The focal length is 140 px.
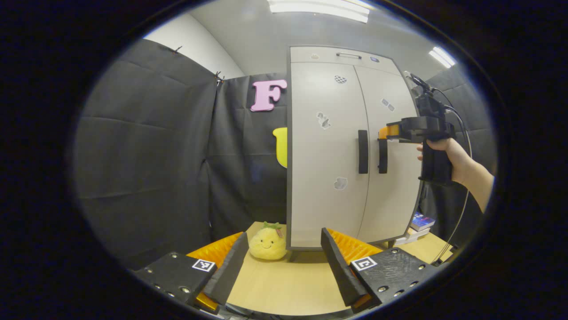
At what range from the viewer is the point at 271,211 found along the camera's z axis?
95.5cm

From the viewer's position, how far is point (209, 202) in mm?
940

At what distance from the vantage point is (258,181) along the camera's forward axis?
947 mm

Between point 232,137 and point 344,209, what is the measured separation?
86.1 centimetres

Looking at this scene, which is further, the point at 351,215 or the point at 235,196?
the point at 235,196

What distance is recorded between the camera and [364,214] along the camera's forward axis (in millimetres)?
417

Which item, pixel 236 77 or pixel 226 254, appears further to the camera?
pixel 236 77

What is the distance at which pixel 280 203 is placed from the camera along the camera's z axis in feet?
3.109

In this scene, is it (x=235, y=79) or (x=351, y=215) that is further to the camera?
(x=235, y=79)

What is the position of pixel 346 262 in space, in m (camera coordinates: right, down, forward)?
(0.049, 0.086, 0.075)

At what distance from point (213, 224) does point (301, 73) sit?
1.233 meters

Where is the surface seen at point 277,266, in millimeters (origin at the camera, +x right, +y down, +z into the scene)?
(-24, 526, 474)

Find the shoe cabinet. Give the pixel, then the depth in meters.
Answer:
[328, 155], 0.432 meters

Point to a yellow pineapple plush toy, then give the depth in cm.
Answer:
(267,242), 52.2 cm

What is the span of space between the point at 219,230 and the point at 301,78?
4.067ft

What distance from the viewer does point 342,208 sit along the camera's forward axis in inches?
16.96

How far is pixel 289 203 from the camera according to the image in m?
0.458

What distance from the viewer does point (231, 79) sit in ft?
3.202

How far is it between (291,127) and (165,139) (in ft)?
2.501

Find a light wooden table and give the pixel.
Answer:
(284, 285)
